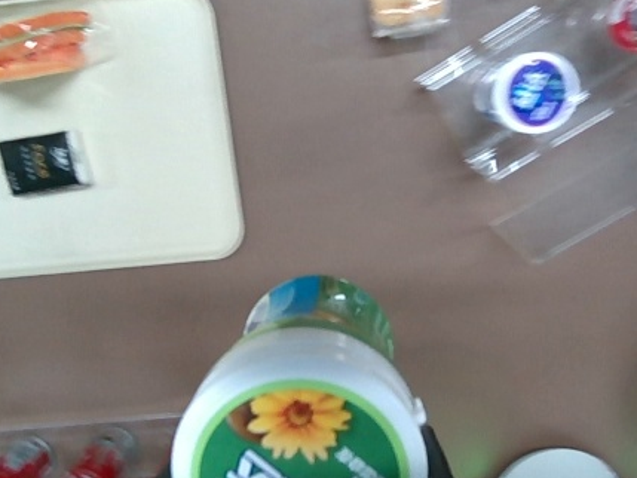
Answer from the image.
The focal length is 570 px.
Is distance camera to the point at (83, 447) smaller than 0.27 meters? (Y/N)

N

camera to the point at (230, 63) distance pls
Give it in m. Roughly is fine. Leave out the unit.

0.56

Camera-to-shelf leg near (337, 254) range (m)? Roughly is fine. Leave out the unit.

not in view

